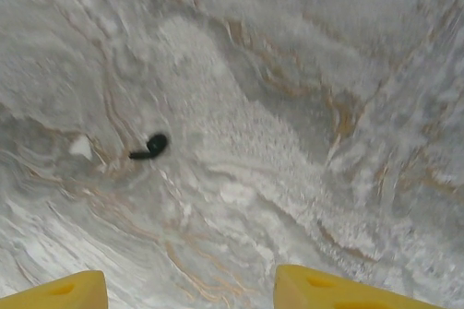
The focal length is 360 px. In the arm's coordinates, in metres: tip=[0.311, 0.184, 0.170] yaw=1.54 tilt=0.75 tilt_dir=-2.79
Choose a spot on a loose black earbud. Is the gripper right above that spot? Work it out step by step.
Loose black earbud: at (150, 145)
Where the gripper would land: (266, 254)
Offset right in the picture ≈ -0.077 m
Offset up in the picture ≈ 0.080 m
Picture right, in the arm's axes = (cos(yaw), sin(yaw)) = (cos(1.54), sin(1.54)) = (0.031, 1.000)
Picture up, in the arm's axes = (-sin(yaw), cos(yaw)) = (-1.000, 0.031)
Move = offset right · picture right + offset up · picture up = -0.077 · (0.031, 1.000) + 0.080 · (-1.000, 0.031) = (-0.082, -0.075) m
New position = tip + move = (0.311, 0.184) + (-0.082, -0.075) = (0.229, 0.109) m
Length of the move = √((-0.082)² + (-0.075)²) = 0.111 m
Lined up (within 0.02 m)? 0.111 ≥ 0.02, so no
